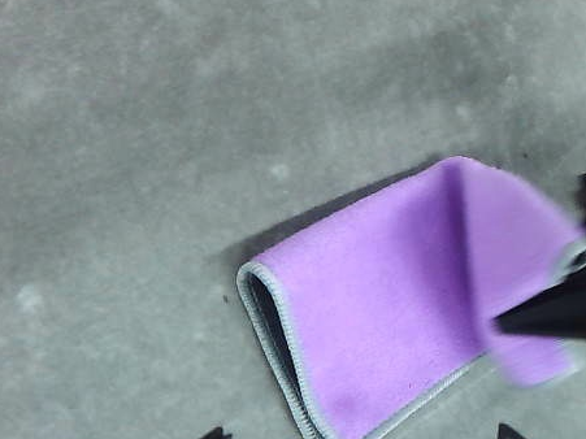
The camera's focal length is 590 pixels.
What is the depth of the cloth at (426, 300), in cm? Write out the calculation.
True span: about 16.1 cm
Edge pixels: (273, 367), (584, 232)
Apparent span = sqrt((584 - 273)^2 + (367 - 232)^2) = 339 px
Distance = focal length * true span / apparent span = 590 * 16.1 / 339 = 28.0 cm
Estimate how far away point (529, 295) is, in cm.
28.6
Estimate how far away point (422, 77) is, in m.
0.346
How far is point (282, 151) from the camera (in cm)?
30.0
